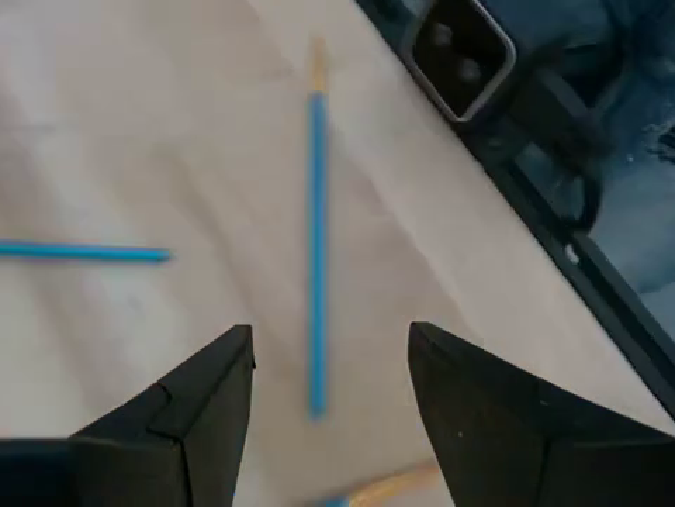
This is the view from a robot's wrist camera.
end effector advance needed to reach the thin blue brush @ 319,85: 12.8cm.
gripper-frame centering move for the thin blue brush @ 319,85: Right by 0.6cm, up by 5.9cm.
